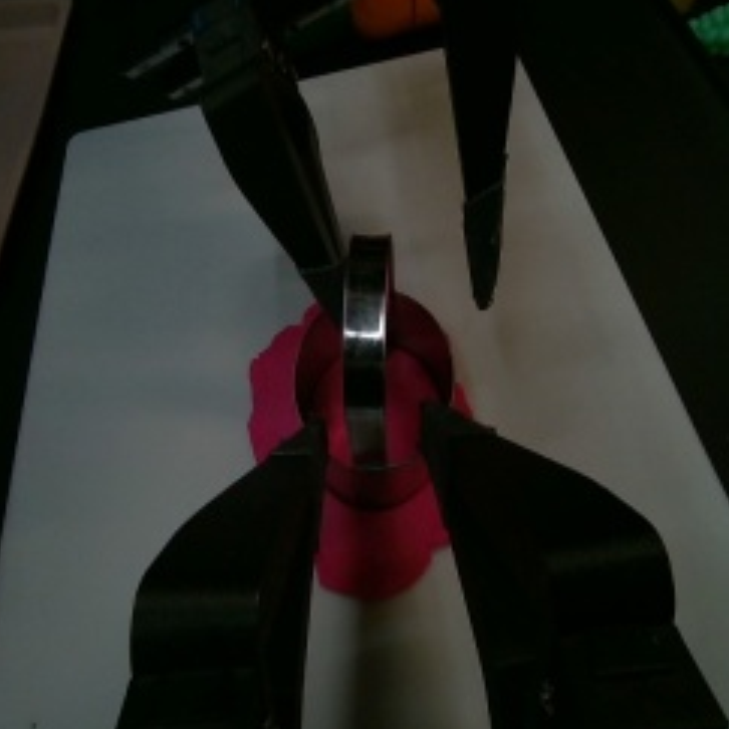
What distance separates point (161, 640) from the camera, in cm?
7.0 cm
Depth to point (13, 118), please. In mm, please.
276 mm
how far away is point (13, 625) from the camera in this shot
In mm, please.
169 mm
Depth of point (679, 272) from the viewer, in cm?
21.4 cm
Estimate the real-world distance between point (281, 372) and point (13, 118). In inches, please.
8.7 in
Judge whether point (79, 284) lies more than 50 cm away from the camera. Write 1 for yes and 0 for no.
0
